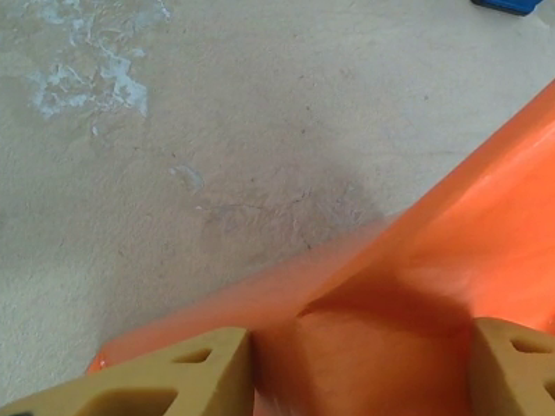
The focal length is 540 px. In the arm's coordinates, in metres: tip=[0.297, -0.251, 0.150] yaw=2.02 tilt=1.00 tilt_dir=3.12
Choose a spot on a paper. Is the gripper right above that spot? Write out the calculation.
Paper: pixel (370, 377)
Spot straight below the gripper: (356, 347)
Offset right in the image ~ -0.006 m (measured parallel to the ground, though from here the point appears right of the landing spot)
Offset up in the image ~ -0.005 m
Image right, in the arm's axes = (cos(yaw), sin(yaw)) = (cos(2.02), sin(2.02)) = (-0.434, 0.901)
Image up, in the arm's axes = (-sin(yaw), cos(yaw)) = (-0.901, -0.434)
Move = offset right * image right + offset up * image up = -0.006 * (-0.434, 0.901) + (-0.005) * (-0.901, -0.434) = (0.007, -0.003) m
Goal = tip + move = (0.297, -0.251) + (0.007, -0.003) = (0.304, -0.254) m
Distance to move = sqrt(0.007**2 + (-0.003)**2) = 0.008 m
Lined up (within 0.02 m)? 0.008 < 0.02, so yes
